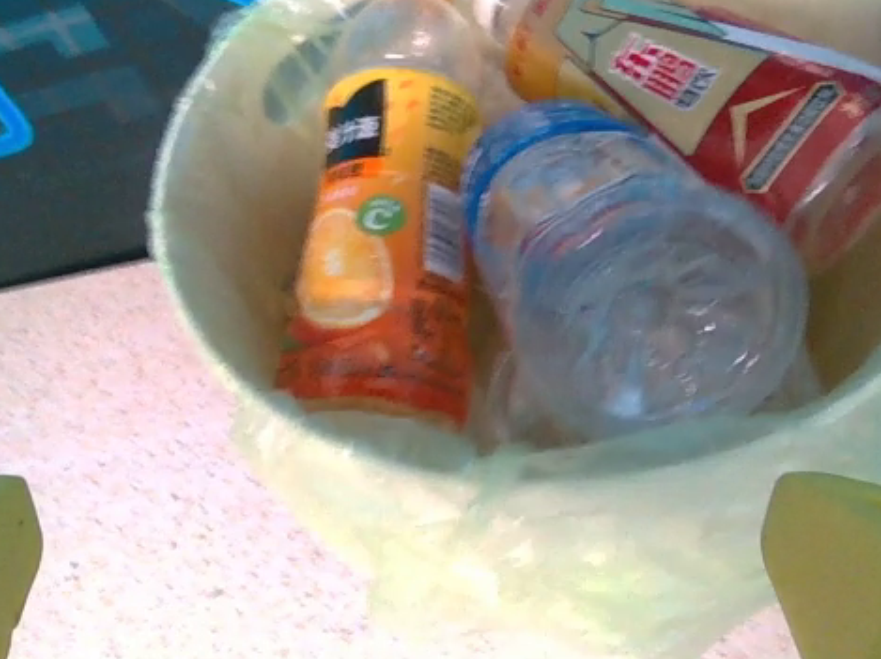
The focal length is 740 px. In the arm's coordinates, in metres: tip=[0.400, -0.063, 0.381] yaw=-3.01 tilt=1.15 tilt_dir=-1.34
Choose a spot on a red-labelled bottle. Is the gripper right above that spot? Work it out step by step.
Red-labelled bottle: at (705, 81)
Going straight down, the gripper lands: below the image
Error right in the image ≈ 0.086 m
Error up in the image ≈ 0.157 m
Image right, in the arm's axes = (cos(yaw), sin(yaw)) = (cos(-3.01), sin(-3.01)) = (-0.991, -0.131)
Image up, in the arm's axes = (-sin(yaw), cos(yaw)) = (0.131, -0.991)
Move = error right × image right + error up × image up = 0.086 × (-0.991, -0.131) + 0.157 × (0.131, -0.991) = (-0.065, -0.167) m
Target = tip + move = (0.400, -0.063) + (-0.065, -0.167) = (0.335, -0.230) m
Length of the move = √((-0.065)² + (-0.167)²) = 0.179 m
Lined up (within 0.02 m)? 0.179 ≥ 0.02, so no
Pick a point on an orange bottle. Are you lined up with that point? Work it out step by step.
Orange bottle: at (374, 252)
Going straight down, the gripper lands: below the image
Error right in the image ≈ -0.025 m
Error up in the image ≈ 0.114 m
Image right, in the arm's axes = (cos(yaw), sin(yaw)) = (cos(-3.01), sin(-3.01)) = (-0.991, -0.131)
Image up, in the arm's axes = (-sin(yaw), cos(yaw)) = (0.131, -0.991)
Move = error right × image right + error up × image up = -0.025 × (-0.991, -0.131) + 0.114 × (0.131, -0.991) = (0.040, -0.110) m
Target = tip + move = (0.400, -0.063) + (0.040, -0.110) = (0.440, -0.173) m
Length of the move = √(0.040² + (-0.110)²) = 0.117 m
Lined up (within 0.02 m)? 0.117 ≥ 0.02, so no
